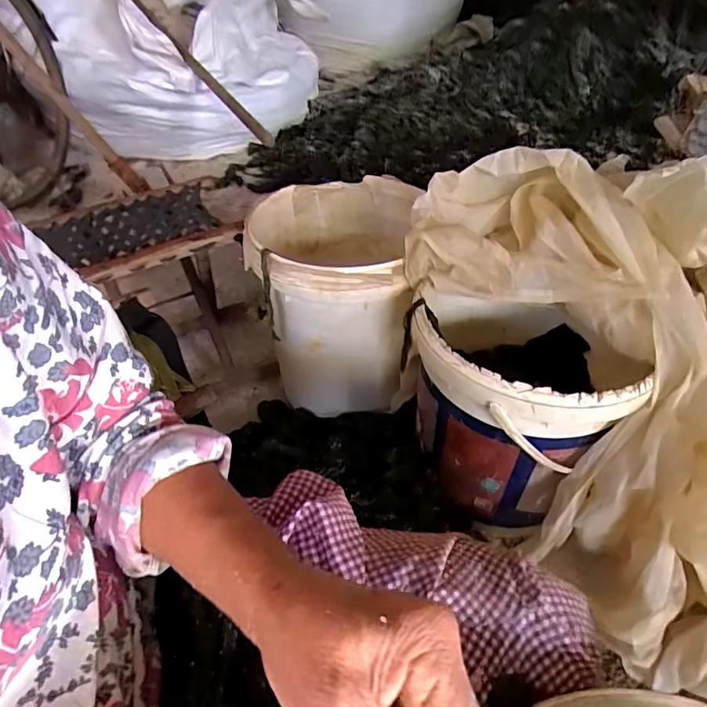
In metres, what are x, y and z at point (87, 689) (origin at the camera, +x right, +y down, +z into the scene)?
(-0.119, 0.151, 0.223)

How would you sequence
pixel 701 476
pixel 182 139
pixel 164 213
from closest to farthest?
pixel 701 476
pixel 164 213
pixel 182 139

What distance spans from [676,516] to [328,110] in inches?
60.00

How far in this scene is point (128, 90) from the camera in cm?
128.0

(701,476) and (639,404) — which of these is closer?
(701,476)

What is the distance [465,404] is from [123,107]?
126.4 centimetres

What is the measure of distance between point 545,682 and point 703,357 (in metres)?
0.370

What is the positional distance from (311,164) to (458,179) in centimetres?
98.3

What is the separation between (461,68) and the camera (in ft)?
6.159

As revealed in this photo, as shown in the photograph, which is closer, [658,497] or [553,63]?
[658,497]

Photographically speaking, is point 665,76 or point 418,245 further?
point 665,76

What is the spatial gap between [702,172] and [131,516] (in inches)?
24.03

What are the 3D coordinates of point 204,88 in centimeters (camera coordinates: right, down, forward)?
(-38.3, -68.5, 128.0)

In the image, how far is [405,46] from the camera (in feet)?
7.287

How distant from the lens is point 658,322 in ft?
1.762

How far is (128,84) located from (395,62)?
1184 mm

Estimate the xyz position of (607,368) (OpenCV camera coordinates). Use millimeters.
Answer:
(391, 23, 762)

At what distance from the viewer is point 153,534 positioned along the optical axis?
25.8 cm

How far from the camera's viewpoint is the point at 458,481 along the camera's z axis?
690 millimetres

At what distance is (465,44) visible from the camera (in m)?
2.302

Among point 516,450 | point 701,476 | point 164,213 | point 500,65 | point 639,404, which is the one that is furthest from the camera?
point 500,65

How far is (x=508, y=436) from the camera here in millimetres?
582

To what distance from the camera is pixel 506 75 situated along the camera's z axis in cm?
202.8
